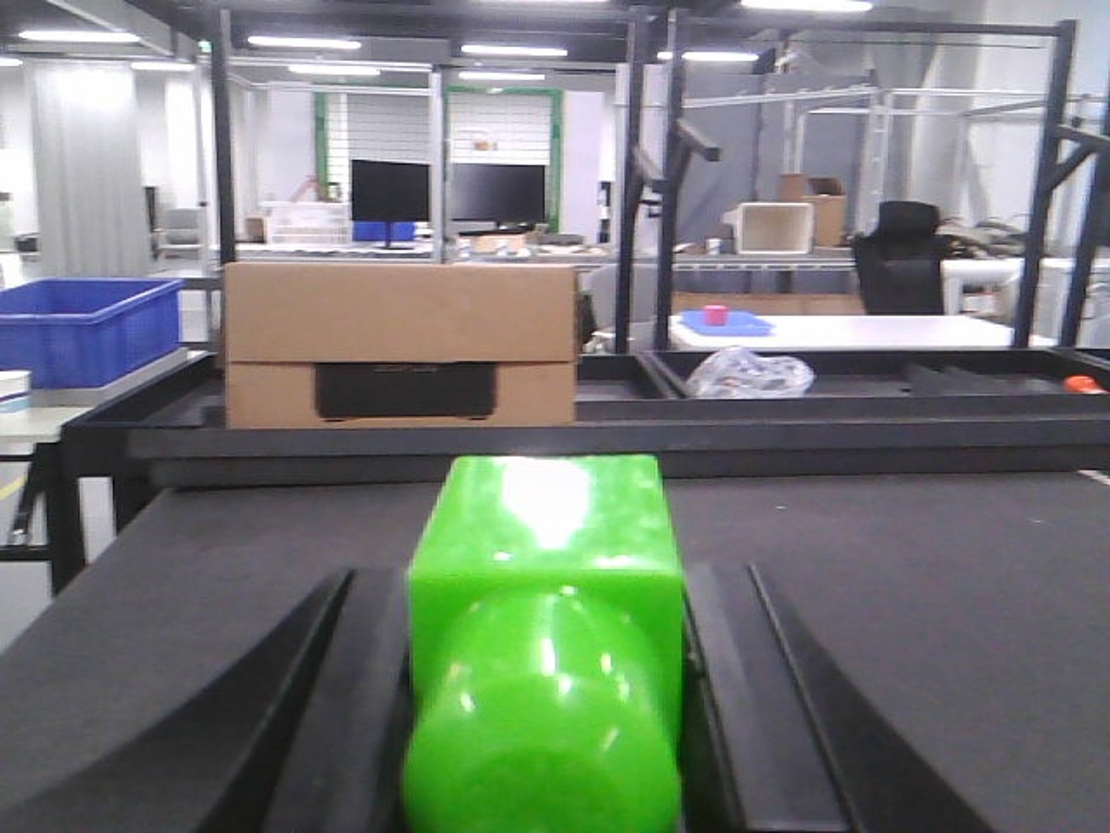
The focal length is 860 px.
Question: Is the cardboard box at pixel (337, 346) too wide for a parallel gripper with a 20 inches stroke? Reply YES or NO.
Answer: NO

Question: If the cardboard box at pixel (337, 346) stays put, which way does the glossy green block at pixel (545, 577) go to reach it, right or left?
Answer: left

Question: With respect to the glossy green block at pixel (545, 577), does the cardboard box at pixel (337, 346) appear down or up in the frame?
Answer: up

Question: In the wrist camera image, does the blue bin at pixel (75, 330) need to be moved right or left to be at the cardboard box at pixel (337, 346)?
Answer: right

